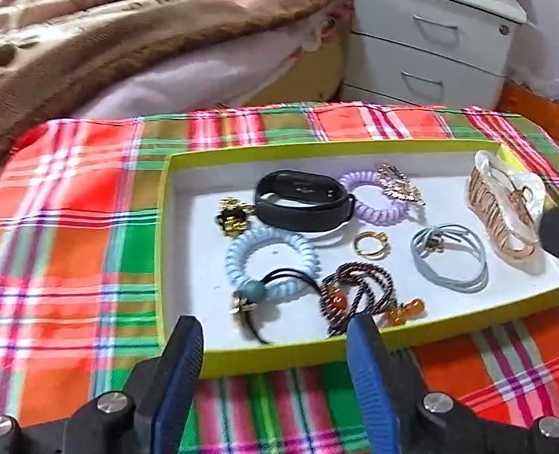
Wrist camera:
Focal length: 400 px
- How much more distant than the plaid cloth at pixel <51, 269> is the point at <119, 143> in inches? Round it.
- 4 inches.
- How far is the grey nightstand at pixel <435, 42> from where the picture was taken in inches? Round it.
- 31 inches.
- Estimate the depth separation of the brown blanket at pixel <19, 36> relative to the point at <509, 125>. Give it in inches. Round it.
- 9 inches.
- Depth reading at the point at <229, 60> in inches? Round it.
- 23 inches.
